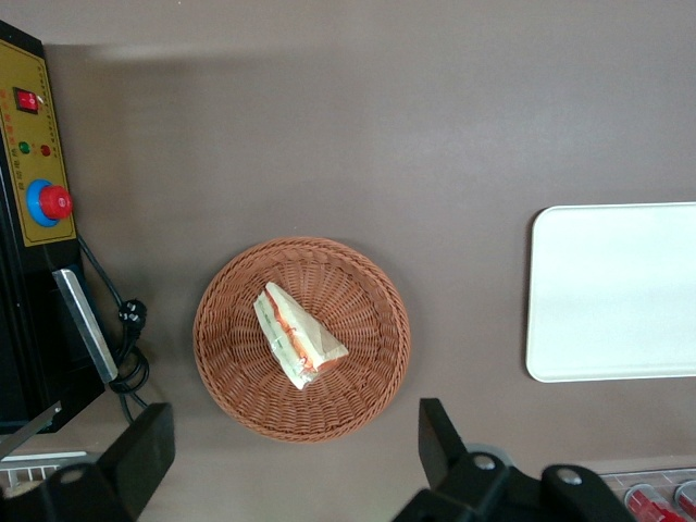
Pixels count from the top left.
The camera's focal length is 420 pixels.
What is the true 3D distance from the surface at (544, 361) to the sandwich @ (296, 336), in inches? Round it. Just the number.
15
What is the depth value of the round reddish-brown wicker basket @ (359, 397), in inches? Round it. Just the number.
24
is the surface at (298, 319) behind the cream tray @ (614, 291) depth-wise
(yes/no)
no
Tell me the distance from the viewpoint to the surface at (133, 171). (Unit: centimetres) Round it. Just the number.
58
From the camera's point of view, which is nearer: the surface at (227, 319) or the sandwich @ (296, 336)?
sandwich @ (296, 336)
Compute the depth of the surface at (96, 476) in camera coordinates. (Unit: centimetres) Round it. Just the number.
10
